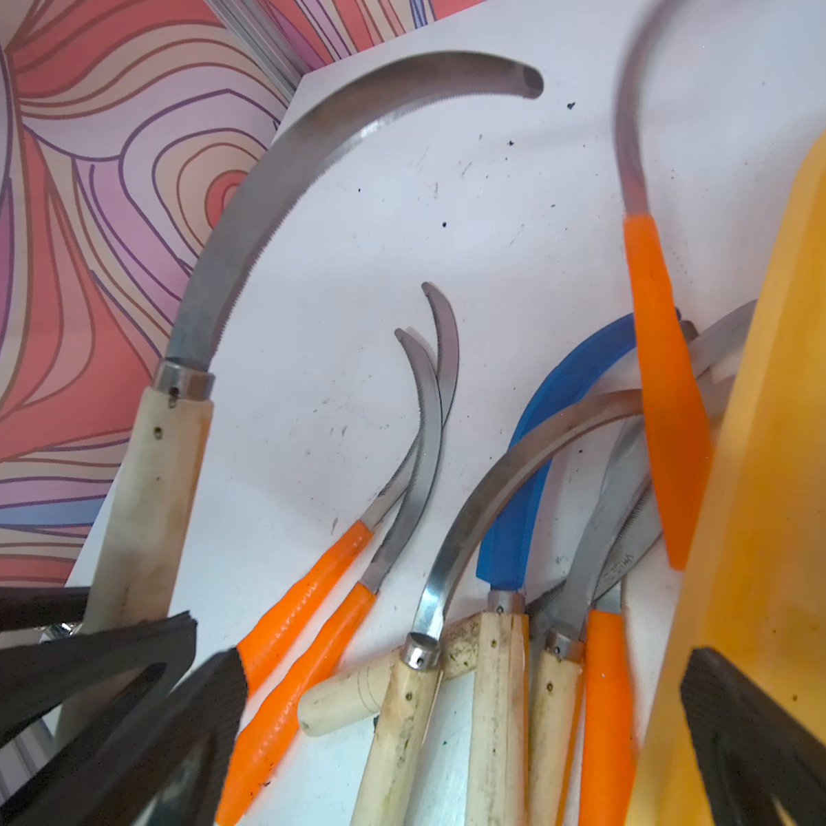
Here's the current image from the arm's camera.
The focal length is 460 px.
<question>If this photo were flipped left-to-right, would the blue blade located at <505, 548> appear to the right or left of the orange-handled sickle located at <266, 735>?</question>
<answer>Left.</answer>
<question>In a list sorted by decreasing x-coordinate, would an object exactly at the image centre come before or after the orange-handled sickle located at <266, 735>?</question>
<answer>Before.</answer>
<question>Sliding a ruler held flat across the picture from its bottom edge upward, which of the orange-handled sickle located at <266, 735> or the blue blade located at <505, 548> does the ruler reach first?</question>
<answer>The orange-handled sickle.</answer>
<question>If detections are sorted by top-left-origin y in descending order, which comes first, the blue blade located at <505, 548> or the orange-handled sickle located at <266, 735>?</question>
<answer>The orange-handled sickle.</answer>
